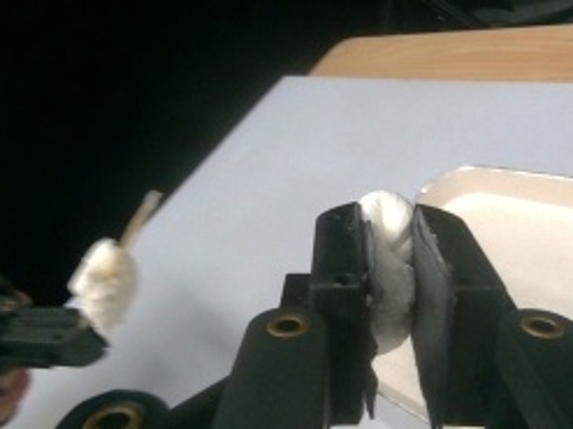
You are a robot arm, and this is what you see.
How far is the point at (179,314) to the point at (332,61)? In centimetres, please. About 37.1 centimetres.
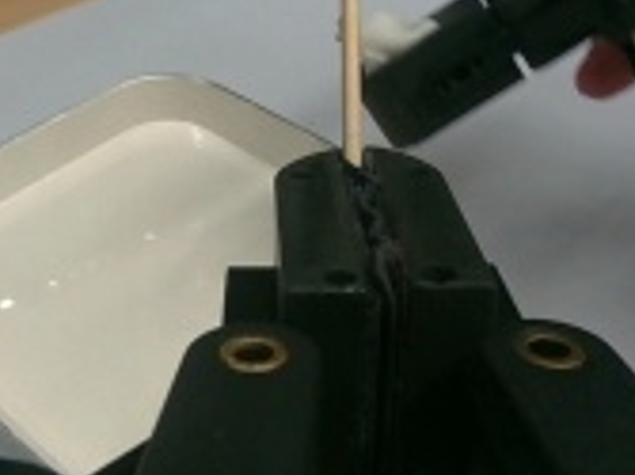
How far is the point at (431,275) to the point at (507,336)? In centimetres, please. About 0.9 centimetres.
